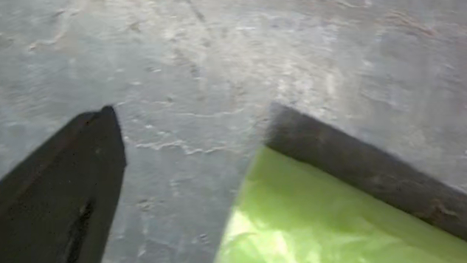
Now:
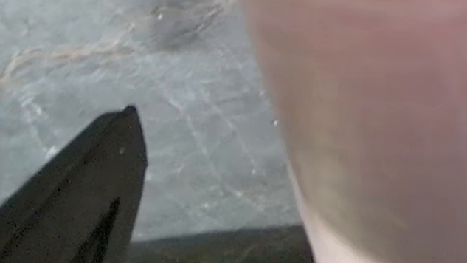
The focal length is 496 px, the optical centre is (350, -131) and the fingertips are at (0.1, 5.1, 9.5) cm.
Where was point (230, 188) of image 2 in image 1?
[420, 132]
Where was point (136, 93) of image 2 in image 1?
[418, 55]
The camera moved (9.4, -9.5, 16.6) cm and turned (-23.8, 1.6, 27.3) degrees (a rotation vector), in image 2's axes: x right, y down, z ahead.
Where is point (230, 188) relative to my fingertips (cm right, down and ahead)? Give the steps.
Same point in image 1: (420, 132)
Lens distortion: small
With the camera's turn undone = (420, 132) rotated by (23.8, -1.6, -27.3) degrees = (455, -139)
Disparity in y = -139 - 188 = -327 px
Pixels from centre = -139 - (-131) = -8 px
Depth = (focal length * move down - pixels from centre * move ahead) / disparity = (496 * (-9.5) - (-8) * 16.6) / (-327) = (-4712 - (-132.8)) / (-327) = -4579.2 / (-327) = 14.0 cm
Right of the camera: about -3.4 cm
Down from the camera: about 8.4 cm
From the fingertips = (right, down, depth) - fingertips = (-3.4, 8.4, 14.0) - (0.1, 5.1, 9.5) = (-3.5, 3.3, 4.5) cm
If I closed now, would that point be between the fingertips? no
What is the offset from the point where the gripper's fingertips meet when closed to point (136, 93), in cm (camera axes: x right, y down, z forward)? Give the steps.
Same point in image 1: (418, 55)
Lens distortion: small
With the camera's turn undone = (418, 55) rotated by (23.8, -1.6, -27.3) degrees = (428, -197)
Disparity in x = 428 - 136 = 292 px
Pixels from centre = 428 - 350 = 78 px
Depth = (focal length * move right - pixels from centre * move ahead) / disparity = (496 * 9.4 - 78 * 16.6) / 292 = (4662.4 - 1294.8) / 292 = 3367.6 / 292 = 11.5 cm
Right of the camera: about -5.0 cm
Down from the camera: about 4.9 cm
From the fingertips = (right, down, depth) - fingertips = (-5.0, 4.9, 11.5) - (0.1, 5.1, 9.5) = (-5.1, -0.2, 2.0) cm
If I closed now, would that point be between the fingertips? no
